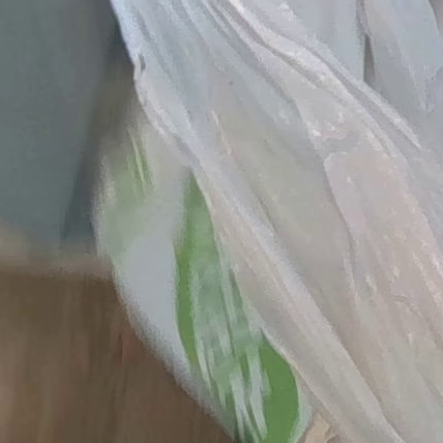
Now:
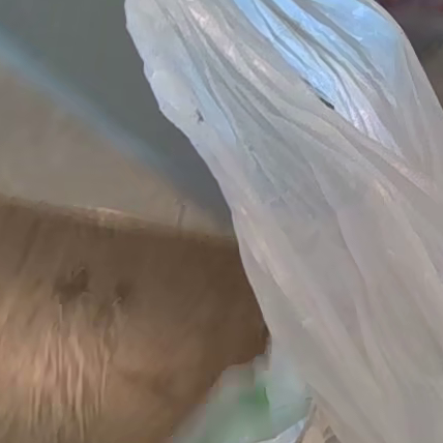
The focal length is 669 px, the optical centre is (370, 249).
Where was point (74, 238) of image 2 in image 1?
out of view
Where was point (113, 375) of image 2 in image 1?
out of view
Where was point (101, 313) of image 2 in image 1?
out of view
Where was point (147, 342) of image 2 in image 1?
out of view
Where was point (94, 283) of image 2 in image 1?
out of view
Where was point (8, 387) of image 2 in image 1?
out of view
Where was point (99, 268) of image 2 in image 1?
out of view
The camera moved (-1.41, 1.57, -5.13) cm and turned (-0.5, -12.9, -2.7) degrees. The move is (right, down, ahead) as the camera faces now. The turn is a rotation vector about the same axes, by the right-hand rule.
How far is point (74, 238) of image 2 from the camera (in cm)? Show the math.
Same point in image 1: out of view, so can't triangulate
Estimated depth ≈ 107.2 cm
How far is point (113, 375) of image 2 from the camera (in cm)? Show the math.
Same point in image 1: out of view, so can't triangulate
Estimated depth ≈ 98.1 cm
